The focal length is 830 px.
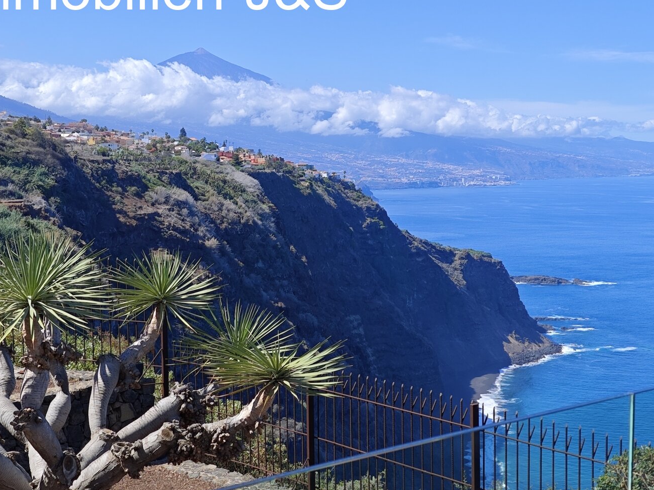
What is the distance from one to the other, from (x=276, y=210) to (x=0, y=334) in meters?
42.1

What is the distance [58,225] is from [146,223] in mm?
8097

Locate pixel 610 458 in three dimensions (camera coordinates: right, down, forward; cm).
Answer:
(147, 111, 425)

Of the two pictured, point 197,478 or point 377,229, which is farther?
point 377,229

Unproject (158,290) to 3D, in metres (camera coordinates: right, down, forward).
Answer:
(-1.60, 0.43, 7.90)

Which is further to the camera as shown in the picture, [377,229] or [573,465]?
[377,229]

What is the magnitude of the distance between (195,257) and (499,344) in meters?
45.6

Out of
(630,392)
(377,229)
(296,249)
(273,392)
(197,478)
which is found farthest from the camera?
(377,229)

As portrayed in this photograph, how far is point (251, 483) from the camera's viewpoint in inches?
111

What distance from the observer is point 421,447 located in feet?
14.6

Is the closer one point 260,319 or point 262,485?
point 262,485

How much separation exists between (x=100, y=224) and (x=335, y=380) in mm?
29226

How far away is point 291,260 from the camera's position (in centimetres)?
4719

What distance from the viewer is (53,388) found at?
8.42 metres

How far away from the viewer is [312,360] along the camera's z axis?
6711 mm

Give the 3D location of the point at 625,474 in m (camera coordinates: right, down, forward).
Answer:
(1.49, 1.15, 4.10)

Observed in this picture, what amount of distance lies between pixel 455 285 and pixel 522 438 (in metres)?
71.9

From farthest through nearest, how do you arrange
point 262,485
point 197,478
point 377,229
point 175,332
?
point 377,229 → point 175,332 → point 197,478 → point 262,485

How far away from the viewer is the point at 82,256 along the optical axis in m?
8.09

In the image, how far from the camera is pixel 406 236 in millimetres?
76286

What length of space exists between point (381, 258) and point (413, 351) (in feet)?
33.0

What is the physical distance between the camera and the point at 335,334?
162 feet

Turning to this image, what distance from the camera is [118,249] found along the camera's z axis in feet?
113
